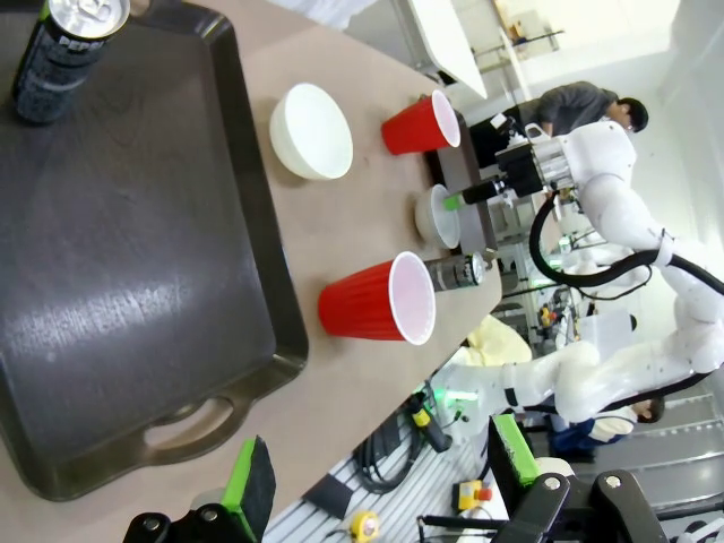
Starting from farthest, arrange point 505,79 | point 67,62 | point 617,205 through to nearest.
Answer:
point 505,79 > point 617,205 > point 67,62

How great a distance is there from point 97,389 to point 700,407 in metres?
4.896

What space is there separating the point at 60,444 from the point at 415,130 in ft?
1.990

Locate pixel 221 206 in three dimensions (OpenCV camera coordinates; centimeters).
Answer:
(-12.9, -6.6, 35.9)

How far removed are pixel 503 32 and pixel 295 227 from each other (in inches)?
177.08

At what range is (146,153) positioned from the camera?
297 mm

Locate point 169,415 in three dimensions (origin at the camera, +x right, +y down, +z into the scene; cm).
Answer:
(-14.8, 10.6, 28.0)

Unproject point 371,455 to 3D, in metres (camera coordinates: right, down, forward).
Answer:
(0.018, 0.324, 0.703)

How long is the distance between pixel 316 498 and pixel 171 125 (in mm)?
549

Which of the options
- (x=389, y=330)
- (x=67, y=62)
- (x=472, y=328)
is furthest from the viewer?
(x=472, y=328)

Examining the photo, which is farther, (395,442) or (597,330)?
(597,330)

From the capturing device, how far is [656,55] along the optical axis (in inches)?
120.73

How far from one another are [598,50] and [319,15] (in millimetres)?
4230

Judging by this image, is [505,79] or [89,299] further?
[505,79]

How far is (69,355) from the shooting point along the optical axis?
0.224 m

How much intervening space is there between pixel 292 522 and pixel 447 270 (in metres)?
0.445

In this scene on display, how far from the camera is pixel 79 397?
8.81 inches

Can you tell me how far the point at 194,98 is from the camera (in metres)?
0.344

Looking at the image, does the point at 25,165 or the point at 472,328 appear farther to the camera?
the point at 472,328

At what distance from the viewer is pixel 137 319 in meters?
0.274

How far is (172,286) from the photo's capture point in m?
0.305

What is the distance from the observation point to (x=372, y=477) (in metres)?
0.707

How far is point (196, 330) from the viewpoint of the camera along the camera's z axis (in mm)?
318
